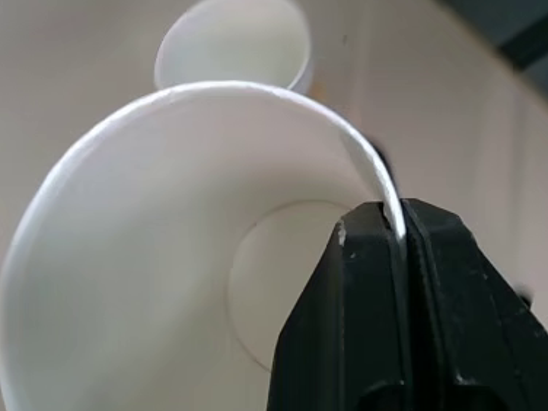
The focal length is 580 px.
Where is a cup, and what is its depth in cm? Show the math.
Location: (247, 32)
Edges: (166, 36), (309, 41)
Apparent span = √((309 - 166)² + (41 - 36)²) = 143 px
Actual span ≈ 6.6 cm
Distance = focal length × actual span / apparent span = 580 × 6.6 / 143 = 26.8 cm
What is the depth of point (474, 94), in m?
0.310
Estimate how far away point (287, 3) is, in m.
0.258
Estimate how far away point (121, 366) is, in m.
0.113
